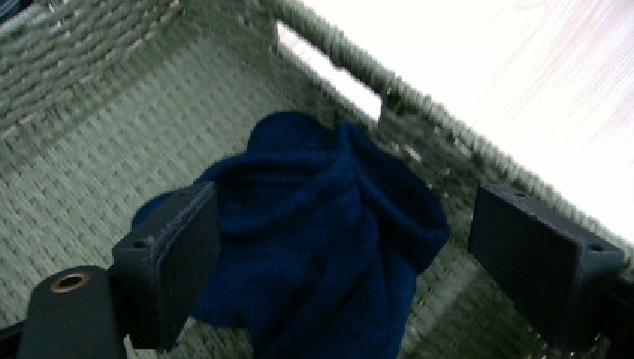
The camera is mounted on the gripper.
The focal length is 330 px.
Seen from the camera, the point at (571, 105) lies at a depth of 256 millimeters.
The estimated depth of the point at (501, 225) from the camera is 84 millimeters.
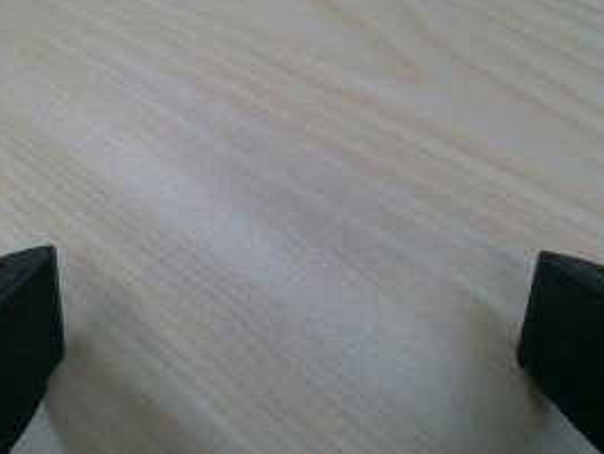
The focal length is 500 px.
Seen from the camera, the point at (105, 142) lies at a depth of 119 millimeters.
The estimated depth of the point at (370, 295) from the camera is 109 millimeters.
